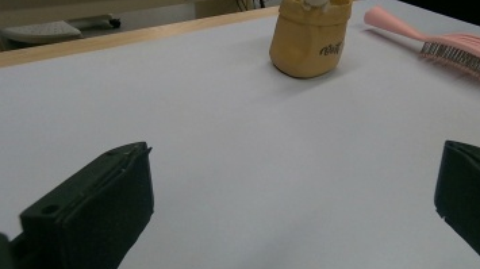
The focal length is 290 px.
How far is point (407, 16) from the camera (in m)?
0.55
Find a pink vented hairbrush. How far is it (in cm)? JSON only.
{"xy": [465, 50], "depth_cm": 34.8}
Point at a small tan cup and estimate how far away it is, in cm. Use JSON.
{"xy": [307, 45], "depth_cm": 30.2}
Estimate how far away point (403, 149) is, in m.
0.25
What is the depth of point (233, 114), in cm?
26.7
